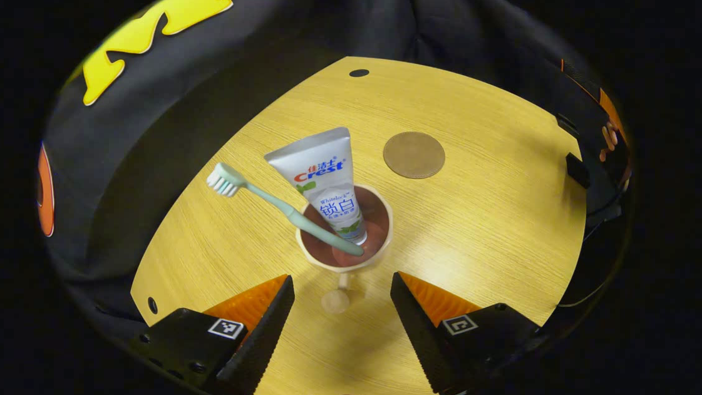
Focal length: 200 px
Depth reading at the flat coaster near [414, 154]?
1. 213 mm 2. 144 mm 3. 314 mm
3
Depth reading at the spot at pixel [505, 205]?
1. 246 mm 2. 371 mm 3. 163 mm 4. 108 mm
1
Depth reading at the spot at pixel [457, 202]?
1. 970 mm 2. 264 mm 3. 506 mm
2
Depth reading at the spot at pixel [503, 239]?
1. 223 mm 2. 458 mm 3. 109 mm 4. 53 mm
1
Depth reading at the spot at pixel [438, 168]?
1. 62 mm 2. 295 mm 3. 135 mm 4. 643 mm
2
